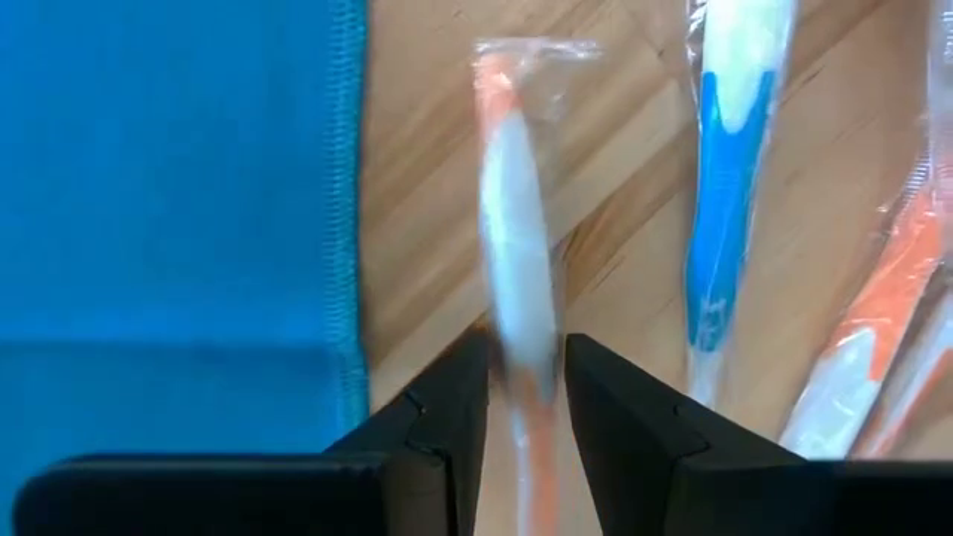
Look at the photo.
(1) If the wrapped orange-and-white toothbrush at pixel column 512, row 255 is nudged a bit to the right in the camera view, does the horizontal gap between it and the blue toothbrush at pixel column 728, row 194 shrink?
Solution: yes
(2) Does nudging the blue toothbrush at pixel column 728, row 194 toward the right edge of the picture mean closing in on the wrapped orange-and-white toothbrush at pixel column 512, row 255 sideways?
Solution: no
